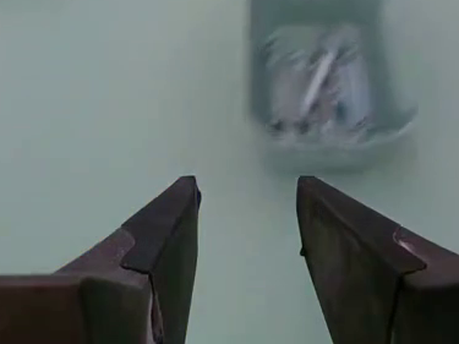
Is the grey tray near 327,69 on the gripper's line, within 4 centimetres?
no
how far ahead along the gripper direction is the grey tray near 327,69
20.5 centimetres
